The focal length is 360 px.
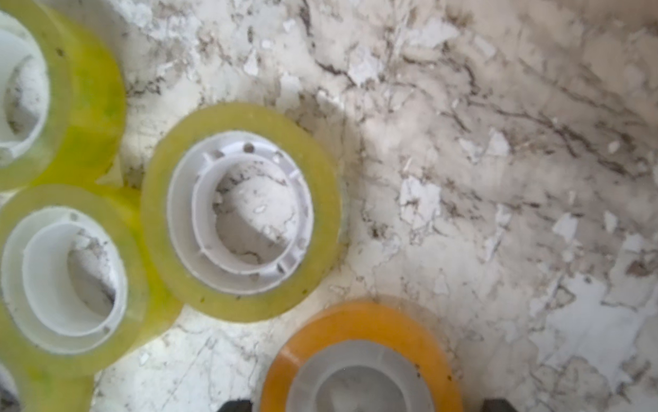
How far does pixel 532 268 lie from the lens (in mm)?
90

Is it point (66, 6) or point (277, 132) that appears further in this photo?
point (66, 6)

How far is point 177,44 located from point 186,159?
1.47 inches

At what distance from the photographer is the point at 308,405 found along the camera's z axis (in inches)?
3.82

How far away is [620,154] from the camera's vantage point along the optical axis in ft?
0.281

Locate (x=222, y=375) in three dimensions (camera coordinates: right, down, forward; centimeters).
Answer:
(-3.1, 4.7, 10.6)

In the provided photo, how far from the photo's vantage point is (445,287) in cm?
9.4

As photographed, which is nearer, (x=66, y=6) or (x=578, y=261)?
(x=578, y=261)

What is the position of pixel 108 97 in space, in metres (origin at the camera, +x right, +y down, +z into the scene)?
(-0.059, -0.027, 0.103)

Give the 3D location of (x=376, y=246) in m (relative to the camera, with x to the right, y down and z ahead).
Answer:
(0.013, 0.010, 0.097)

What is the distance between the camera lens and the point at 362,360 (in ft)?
0.306

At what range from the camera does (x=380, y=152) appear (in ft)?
0.315

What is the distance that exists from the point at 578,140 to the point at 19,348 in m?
0.153

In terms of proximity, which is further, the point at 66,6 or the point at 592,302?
the point at 66,6

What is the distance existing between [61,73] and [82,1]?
0.030 m

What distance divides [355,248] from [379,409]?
0.141 ft

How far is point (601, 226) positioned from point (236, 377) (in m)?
0.108

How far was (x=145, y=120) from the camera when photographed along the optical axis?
10.8 cm

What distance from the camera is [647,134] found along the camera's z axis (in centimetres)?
8.4

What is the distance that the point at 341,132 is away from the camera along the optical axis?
0.098 metres

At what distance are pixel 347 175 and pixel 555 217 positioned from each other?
5.5cm
